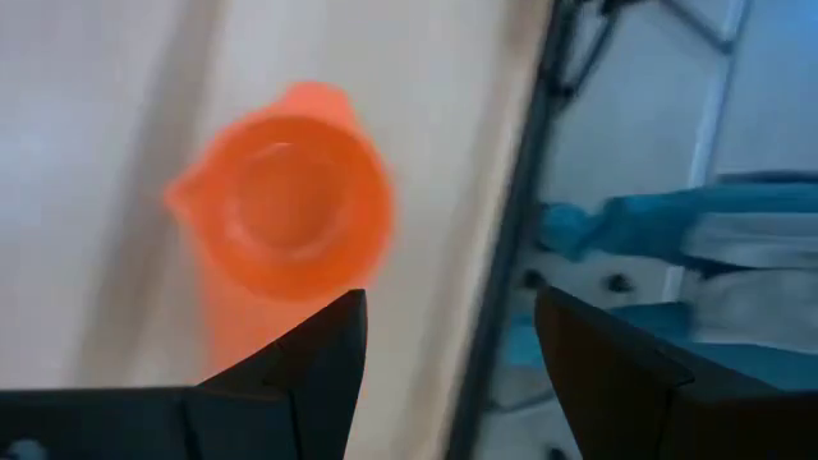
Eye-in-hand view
Question: How far is the orange cup beyond where the jaws currently end, along the gripper axis (centimeters)? Answer in JSON.
Answer: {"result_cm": 3.3}

Question: is the orange cup more right than the gripper fingers
Answer in JSON.
Answer: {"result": false}

